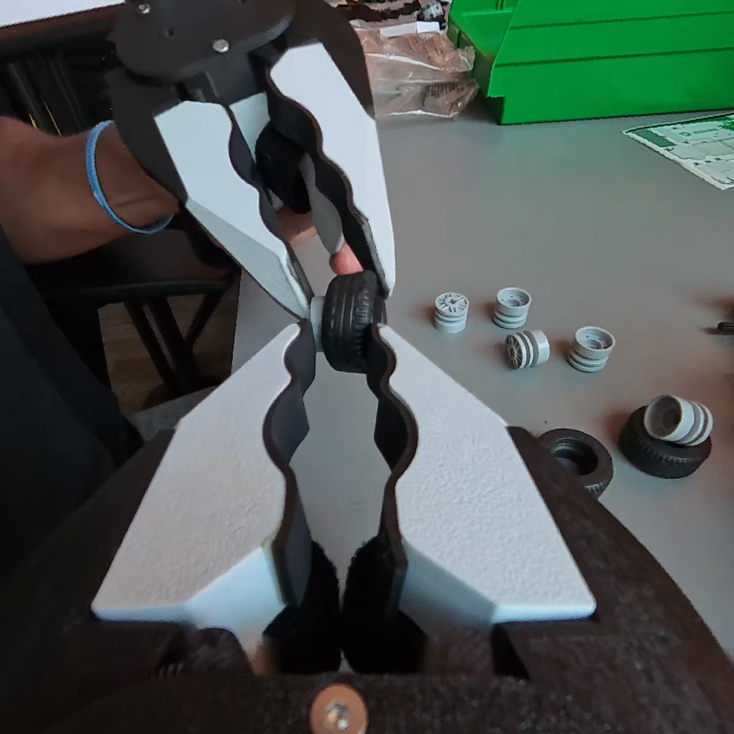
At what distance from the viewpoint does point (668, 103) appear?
45.9 cm

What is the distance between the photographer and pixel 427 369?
0.371ft

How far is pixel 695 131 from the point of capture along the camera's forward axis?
43.9 centimetres

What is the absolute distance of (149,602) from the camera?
0.06m

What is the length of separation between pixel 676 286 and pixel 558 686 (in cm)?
29.2

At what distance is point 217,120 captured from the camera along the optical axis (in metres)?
0.17

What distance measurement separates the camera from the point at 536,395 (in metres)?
0.23

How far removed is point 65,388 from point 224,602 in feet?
0.91

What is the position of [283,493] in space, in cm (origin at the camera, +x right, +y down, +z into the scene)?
(-1.4, 2.1, 7.9)

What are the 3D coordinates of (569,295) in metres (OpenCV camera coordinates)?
(0.116, -0.040, 0.284)

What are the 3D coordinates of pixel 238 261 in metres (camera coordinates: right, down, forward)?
(-0.043, -0.034, 0.160)

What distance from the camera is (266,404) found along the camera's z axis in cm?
9.9

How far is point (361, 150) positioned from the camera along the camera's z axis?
16.4cm

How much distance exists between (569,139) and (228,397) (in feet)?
1.45

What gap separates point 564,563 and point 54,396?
28.3cm

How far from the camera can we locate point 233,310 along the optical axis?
4.641 ft
